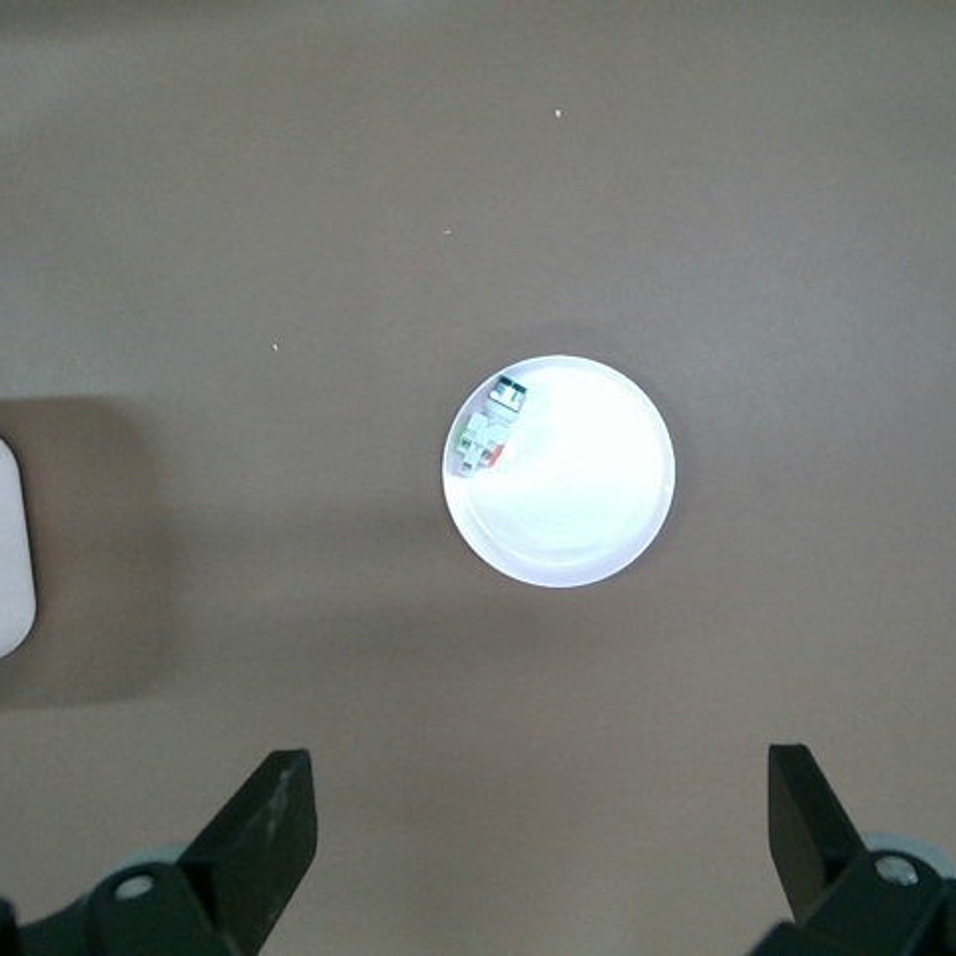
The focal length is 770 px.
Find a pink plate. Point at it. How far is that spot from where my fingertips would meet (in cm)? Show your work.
Where the fingertips would meet: at (541, 761), depth: about 16.4 cm
Pink plate: at (588, 518), depth: about 62.9 cm
Forward = object depth - fingertip depth = 62.9 - 16.4 = 46.5 cm
Right of the fingertips: about 0.8 cm
Down from the fingertips: about -2.9 cm
Total distance = sqrt(forward^2 + right^2 + down^2) = sqrt(46.5^2 + 0.8^2 + (-2.9)^2) = 46.6 cm
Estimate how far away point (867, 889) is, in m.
0.101
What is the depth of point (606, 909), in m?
0.658
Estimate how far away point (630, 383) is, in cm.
61.0
